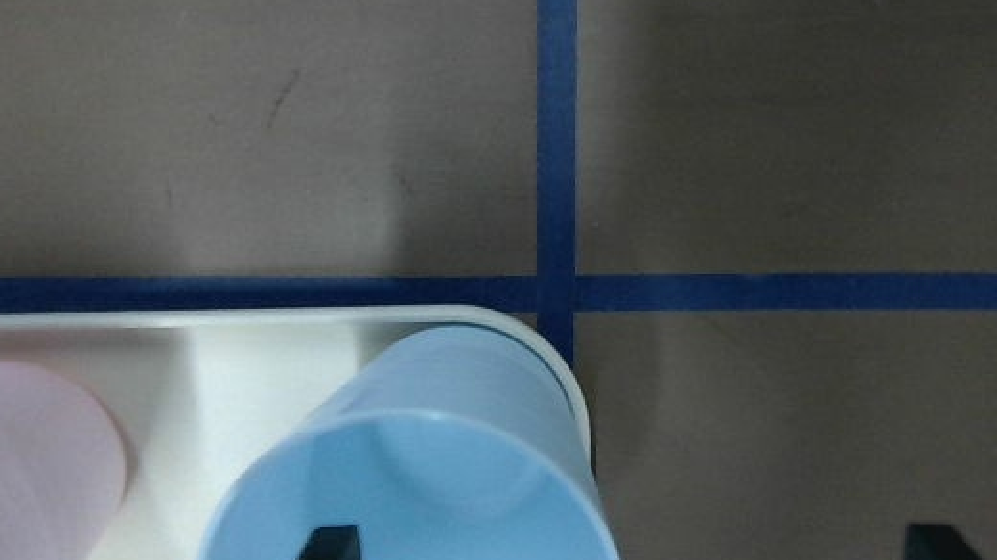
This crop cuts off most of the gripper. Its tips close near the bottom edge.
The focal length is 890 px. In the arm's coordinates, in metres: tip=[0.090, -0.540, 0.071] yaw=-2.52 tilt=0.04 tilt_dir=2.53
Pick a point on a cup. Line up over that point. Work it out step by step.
Cup: at (424, 528)
Where the gripper would land: (616, 390)
Gap right in the image ≈ -0.051 m
Gap up in the image ≈ -0.034 m
Image right, in the arm's axes = (cos(yaw), sin(yaw)) = (cos(-2.52), sin(-2.52)) = (-0.813, -0.582)
Image up, in the arm's axes = (-sin(yaw), cos(yaw)) = (0.582, -0.813)
Move = gap right * image right + gap up * image up = -0.051 * (-0.813, -0.582) + (-0.034) * (0.582, -0.813) = (0.022, 0.057) m
Target = tip + move = (0.090, -0.540) + (0.022, 0.057) = (0.112, -0.483) m
Length of the move = sqrt(0.022^2 + 0.057^2) = 0.061 m
Lined up before moving (within 0.02 m)? 0.061 >= 0.02, so no
